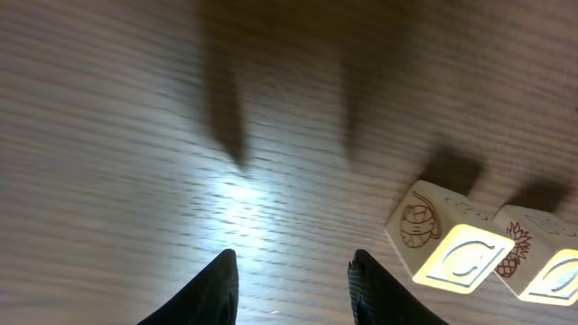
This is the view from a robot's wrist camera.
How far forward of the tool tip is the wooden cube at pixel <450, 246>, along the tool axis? Roughly 10 mm
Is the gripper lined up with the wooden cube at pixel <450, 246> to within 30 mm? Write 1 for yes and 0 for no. 0
